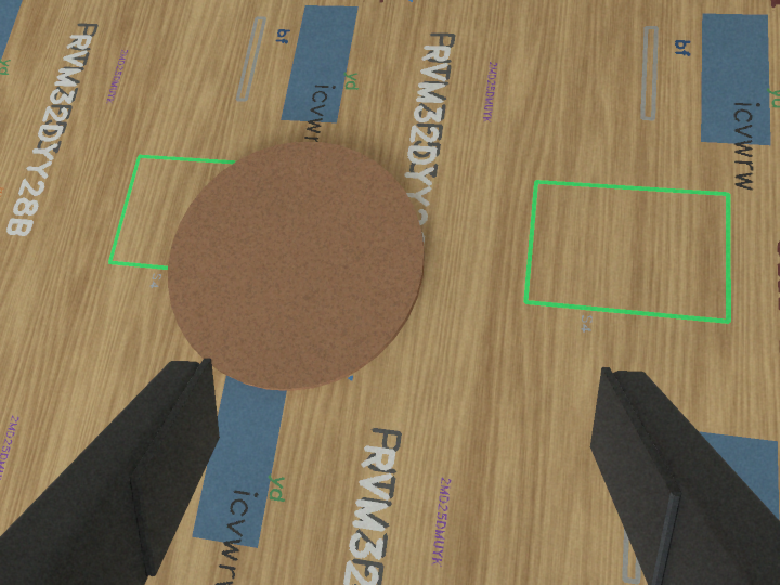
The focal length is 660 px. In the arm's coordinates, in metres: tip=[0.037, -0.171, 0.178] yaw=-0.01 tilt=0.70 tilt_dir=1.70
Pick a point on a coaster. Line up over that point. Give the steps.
Coaster: at (296, 265)
Going straight down, the gripper lands at: (442, 448)
Error right in the picture ≈ -0.055 m
Error up in the picture ≈ 0.066 m
Picture right, in the arm's axes = (cos(yaw), sin(yaw)) = (cos(-0.01), sin(-0.01)) = (1.000, -0.010)
Picture up, in the arm's axes = (-sin(yaw), cos(yaw)) = (0.010, 1.000)
Move = error right × picture right + error up × picture up = -0.055 × (1.000, -0.010) + 0.066 × (0.010, 1.000) = (-0.054, 0.067) m
New position = tip + move = (0.037, -0.171) + (-0.054, 0.067) = (-0.017, -0.104) m
Distance to move = √((-0.054)² + 0.067²) = 0.086 m
Lined up to begin with (within 0.02 m)? 0.086 ≥ 0.02, so no
